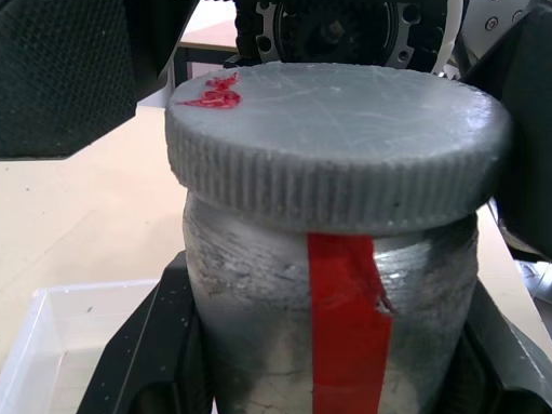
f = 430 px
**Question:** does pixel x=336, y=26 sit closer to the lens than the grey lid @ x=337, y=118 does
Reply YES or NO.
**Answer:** NO

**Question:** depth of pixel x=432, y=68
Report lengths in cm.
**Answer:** 11.7 cm

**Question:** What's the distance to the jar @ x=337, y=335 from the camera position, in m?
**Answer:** 0.056 m

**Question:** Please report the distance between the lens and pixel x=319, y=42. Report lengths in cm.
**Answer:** 12.0 cm

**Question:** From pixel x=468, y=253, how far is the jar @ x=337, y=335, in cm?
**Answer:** 2.2 cm

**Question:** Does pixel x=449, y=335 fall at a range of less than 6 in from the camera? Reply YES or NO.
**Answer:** YES

